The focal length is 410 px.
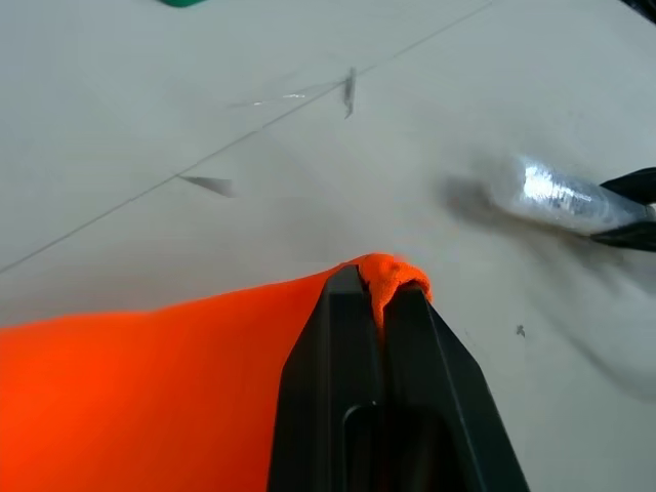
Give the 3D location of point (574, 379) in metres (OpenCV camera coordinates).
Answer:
(0.141, 0.076, 0.229)

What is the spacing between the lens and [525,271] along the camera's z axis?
26.0 centimetres

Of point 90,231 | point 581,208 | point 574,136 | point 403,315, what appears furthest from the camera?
point 574,136

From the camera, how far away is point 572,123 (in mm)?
363

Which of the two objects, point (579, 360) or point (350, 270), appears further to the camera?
point (579, 360)

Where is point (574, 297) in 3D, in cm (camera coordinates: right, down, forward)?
(15.9, 3.3, 26.0)

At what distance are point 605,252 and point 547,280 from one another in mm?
65

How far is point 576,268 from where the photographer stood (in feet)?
0.895

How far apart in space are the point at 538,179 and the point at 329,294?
245 millimetres

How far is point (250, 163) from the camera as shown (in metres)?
0.246

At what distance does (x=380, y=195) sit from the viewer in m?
0.260

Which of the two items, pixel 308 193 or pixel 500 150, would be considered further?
pixel 500 150

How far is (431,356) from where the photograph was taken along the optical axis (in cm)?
6.3

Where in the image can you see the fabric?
(154, 388)

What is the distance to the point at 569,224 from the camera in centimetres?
28.1

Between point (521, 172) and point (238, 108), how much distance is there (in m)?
0.193

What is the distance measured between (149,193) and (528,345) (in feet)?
0.755

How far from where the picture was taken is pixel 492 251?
0.261 m
